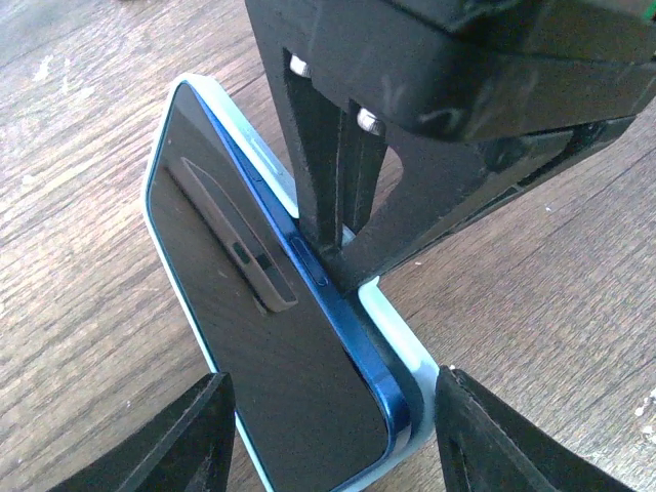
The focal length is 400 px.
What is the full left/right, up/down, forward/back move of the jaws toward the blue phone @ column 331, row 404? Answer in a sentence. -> For the tool tip to get to the blue phone, move it 0.1 centimetres left, 1.0 centimetres down and 0.7 centimetres forward.
